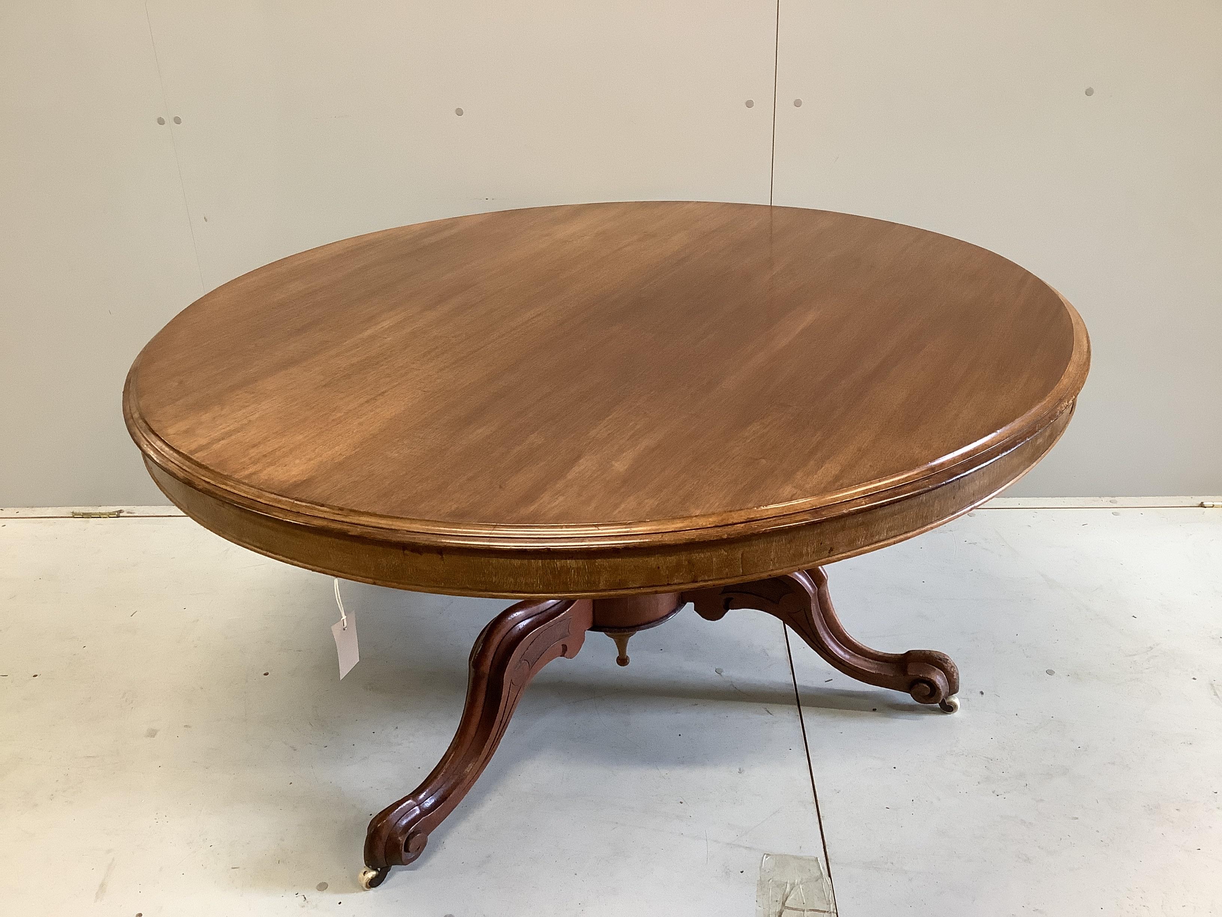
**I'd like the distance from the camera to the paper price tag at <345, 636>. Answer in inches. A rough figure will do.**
72 inches

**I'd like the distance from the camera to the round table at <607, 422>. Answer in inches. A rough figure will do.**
63 inches

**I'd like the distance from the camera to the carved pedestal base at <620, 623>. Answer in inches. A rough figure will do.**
85 inches

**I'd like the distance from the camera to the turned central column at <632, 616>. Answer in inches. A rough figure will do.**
85 inches

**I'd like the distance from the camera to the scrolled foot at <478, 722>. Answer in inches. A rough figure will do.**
80 inches

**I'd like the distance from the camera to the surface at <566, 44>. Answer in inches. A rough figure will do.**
101 inches

